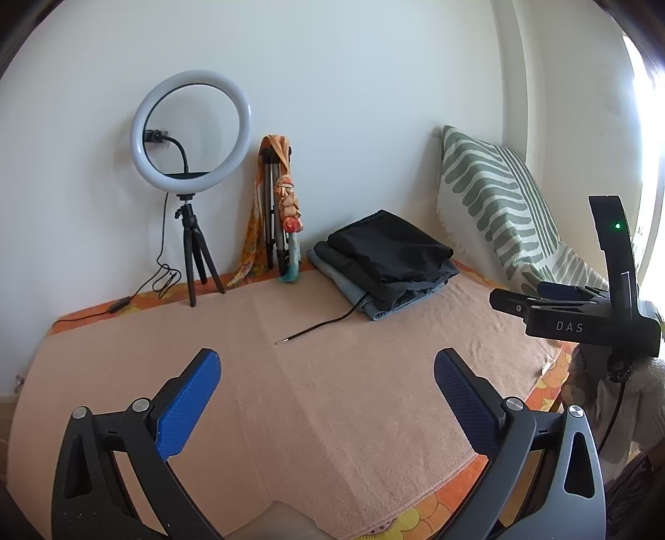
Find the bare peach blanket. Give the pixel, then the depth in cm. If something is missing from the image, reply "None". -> x=332, y=394, 31.5 centimetres
